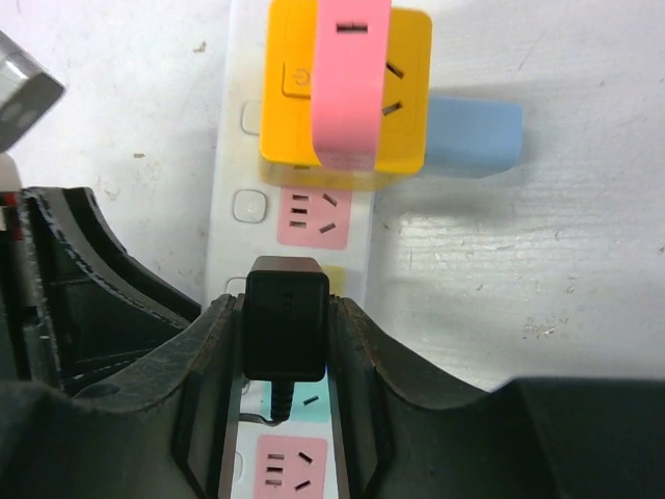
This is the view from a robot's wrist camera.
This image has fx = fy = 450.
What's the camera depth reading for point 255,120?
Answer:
209 mm.
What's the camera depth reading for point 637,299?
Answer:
193 mm.
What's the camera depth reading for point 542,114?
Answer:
212 mm.
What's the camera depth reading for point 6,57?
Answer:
156 mm.
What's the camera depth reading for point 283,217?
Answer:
212 mm.
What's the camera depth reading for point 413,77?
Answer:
156 mm.
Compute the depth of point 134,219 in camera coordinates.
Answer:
334 mm.
